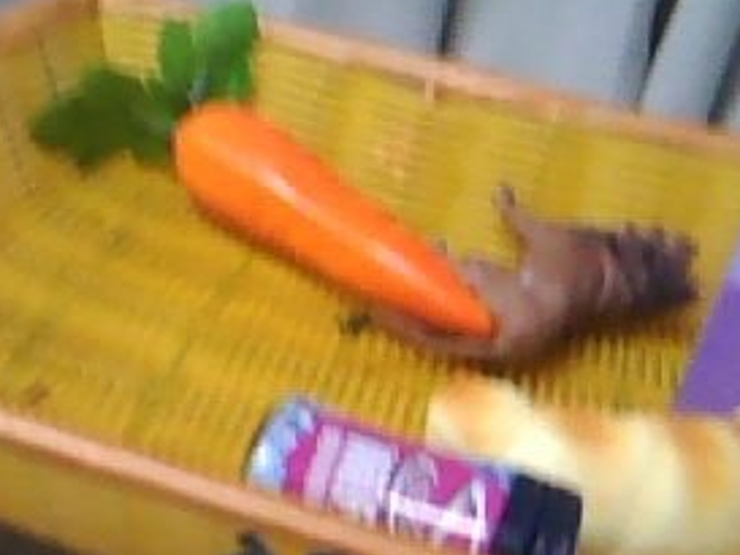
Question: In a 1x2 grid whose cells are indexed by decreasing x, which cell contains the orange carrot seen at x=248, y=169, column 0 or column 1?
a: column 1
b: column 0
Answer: a

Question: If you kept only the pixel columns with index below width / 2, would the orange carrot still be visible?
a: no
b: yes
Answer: b

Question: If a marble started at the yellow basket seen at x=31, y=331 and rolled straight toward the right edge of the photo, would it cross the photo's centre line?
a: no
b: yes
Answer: b

